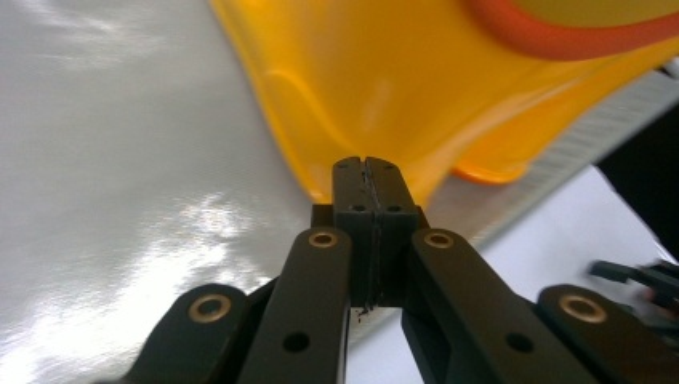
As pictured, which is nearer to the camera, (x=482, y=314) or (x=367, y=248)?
(x=482, y=314)

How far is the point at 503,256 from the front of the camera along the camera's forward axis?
1.269 feet

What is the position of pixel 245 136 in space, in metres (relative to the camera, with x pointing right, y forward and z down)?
(-0.095, 0.350, -0.056)

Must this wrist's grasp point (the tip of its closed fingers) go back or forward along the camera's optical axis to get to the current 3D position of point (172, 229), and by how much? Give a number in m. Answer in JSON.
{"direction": "forward", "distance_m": 0.193}

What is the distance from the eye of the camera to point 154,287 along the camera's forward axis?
0.28 metres

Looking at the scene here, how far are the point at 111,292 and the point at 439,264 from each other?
0.29 metres

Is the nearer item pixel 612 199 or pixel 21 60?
pixel 21 60

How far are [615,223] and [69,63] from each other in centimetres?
65.5

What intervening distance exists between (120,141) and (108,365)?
0.614 feet

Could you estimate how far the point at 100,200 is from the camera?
293 millimetres

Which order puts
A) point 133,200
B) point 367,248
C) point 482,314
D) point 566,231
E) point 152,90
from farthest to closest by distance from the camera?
point 566,231 → point 152,90 → point 133,200 → point 367,248 → point 482,314

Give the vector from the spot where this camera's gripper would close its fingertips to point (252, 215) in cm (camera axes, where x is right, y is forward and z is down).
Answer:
(-8.6, 21.7, 2.6)

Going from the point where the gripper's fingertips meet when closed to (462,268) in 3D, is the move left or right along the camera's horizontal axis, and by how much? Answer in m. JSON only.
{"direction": "right", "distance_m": 0.020}

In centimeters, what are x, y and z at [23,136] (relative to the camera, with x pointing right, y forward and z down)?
(-27.0, 29.4, -4.7)

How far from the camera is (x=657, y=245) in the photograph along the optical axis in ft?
1.51

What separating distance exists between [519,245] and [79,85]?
0.48m

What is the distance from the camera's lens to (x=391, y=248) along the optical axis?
8.7 cm

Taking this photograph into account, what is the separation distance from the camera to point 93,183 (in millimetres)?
297

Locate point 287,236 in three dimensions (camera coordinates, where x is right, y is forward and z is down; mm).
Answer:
(-49, 327, 41)

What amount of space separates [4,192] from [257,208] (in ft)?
0.65

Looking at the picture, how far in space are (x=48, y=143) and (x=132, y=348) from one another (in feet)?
0.62

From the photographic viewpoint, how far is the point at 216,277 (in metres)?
0.30

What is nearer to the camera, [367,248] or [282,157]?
[367,248]

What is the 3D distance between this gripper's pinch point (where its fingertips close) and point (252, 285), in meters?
0.23

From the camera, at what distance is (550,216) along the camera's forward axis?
0.43m

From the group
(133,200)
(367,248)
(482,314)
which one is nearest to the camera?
(482,314)

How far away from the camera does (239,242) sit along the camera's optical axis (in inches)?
12.31
